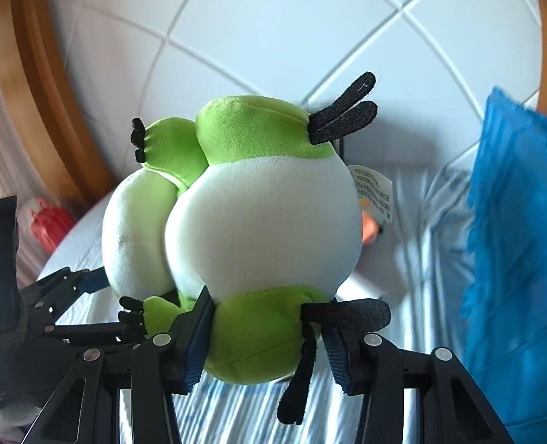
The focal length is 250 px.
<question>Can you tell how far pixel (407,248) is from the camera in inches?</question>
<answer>15.9 inches</answer>
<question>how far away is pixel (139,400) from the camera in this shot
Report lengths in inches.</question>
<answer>1.6 inches</answer>
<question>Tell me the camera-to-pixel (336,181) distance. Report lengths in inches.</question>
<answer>3.9 inches</answer>
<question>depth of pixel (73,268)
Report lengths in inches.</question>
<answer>20.2 inches</answer>
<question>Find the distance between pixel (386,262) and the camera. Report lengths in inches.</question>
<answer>15.9 inches</answer>
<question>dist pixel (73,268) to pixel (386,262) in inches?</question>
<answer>30.1 inches</answer>
